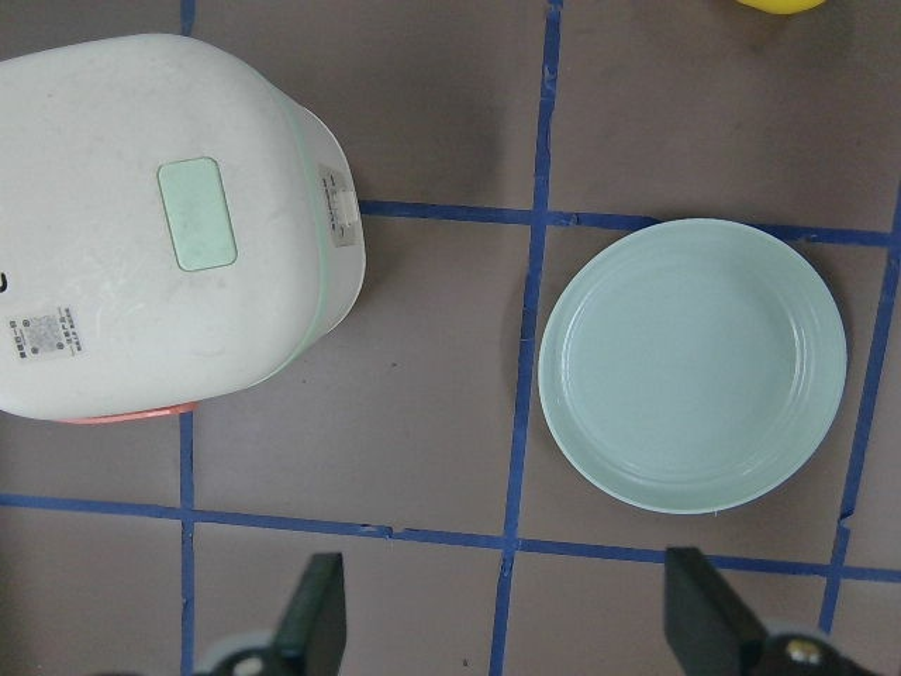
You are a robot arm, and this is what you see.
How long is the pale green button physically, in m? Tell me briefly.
0.045 metres end to end.

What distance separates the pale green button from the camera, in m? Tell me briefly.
Roughly 0.271 metres from the viewpoint.

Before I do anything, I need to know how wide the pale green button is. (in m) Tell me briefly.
About 0.026 metres, judging by the image.

